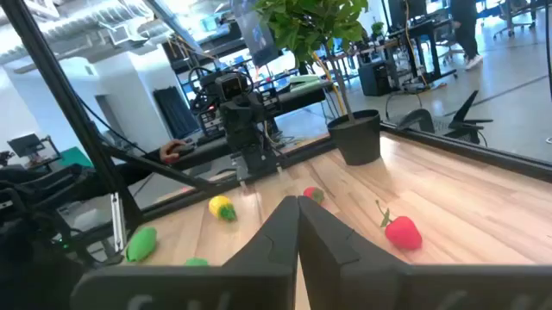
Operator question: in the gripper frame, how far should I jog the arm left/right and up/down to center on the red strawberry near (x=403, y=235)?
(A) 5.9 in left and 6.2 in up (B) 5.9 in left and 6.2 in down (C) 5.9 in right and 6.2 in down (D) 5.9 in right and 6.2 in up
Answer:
C
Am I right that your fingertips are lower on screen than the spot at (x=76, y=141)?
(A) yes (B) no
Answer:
A
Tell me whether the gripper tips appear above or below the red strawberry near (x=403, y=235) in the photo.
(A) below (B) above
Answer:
B
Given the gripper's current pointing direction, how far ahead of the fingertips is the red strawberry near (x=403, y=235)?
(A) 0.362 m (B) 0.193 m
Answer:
B
